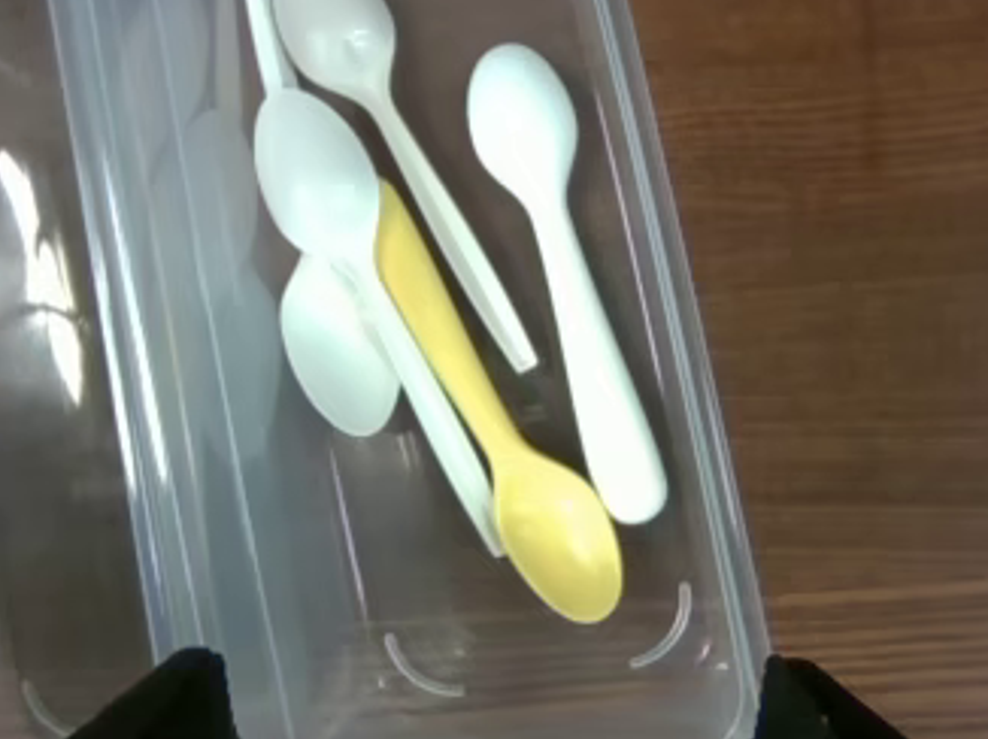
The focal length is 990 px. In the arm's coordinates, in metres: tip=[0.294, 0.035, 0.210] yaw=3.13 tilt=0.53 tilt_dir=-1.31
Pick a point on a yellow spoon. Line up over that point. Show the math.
Yellow spoon: at (550, 519)
Where the gripper would land: (600, 509)
Offset right in the image ≈ -0.015 m
Offset up in the image ≈ -0.003 m
Image right, in the arm's axes = (cos(yaw), sin(yaw)) = (cos(3.13), sin(3.13)) = (-1.000, 0.012)
Image up, in the arm's axes = (-sin(yaw), cos(yaw)) = (-0.012, -1.000)
Move = offset right × image right + offset up × image up = -0.015 × (-1.000, 0.012) + (-0.003) × (-0.012, -1.000) = (0.015, 0.003) m
Goal = tip + move = (0.294, 0.035) + (0.015, 0.003) = (0.309, 0.038) m
Distance to move = √(0.015² + 0.003²) = 0.015 m
Already lined up (within 0.02 m)? 0.015 < 0.02, so yes
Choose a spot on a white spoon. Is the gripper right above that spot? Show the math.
White spoon: at (516, 98)
Where the gripper would land: (600, 509)
Offset right in the image ≈ -0.025 m
Offset up in the image ≈ 0.127 m
Image right, in the arm's axes = (cos(yaw), sin(yaw)) = (cos(3.13), sin(3.13)) = (-1.000, 0.012)
Image up, in the arm's axes = (-sin(yaw), cos(yaw)) = (-0.012, -1.000)
Move = offset right × image right + offset up × image up = -0.025 × (-1.000, 0.012) + 0.127 × (-0.012, -1.000) = (0.023, -0.127) m
Goal = tip + move = (0.294, 0.035) + (0.023, -0.127) = (0.317, -0.092) m
Distance to move = √(0.023² + (-0.127)²) = 0.129 m
Lined up (within 0.02 m)? 0.129 ≥ 0.02, so no
